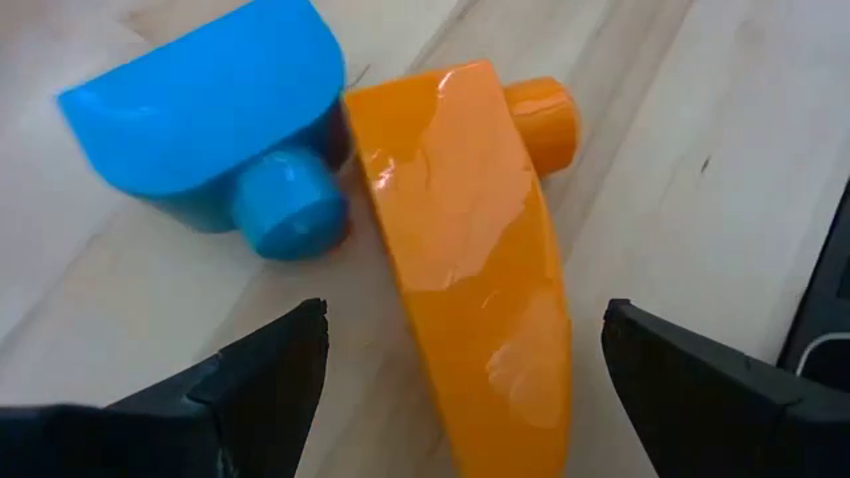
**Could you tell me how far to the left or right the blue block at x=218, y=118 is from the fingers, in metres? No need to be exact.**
0.06 metres to the left

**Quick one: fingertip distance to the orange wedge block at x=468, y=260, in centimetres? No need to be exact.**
2 centimetres

